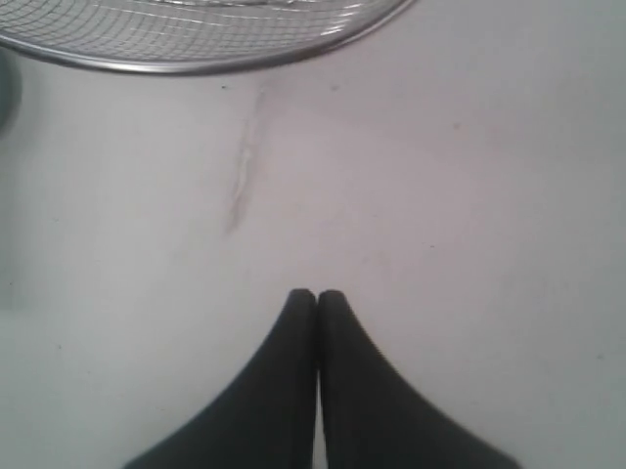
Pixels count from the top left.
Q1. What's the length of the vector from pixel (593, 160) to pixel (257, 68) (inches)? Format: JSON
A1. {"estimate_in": 6.5}

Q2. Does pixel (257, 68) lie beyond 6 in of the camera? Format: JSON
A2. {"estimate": true}

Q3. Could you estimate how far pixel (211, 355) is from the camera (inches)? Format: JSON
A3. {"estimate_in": 10.8}

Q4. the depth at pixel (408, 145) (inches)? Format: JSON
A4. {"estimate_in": 9.7}

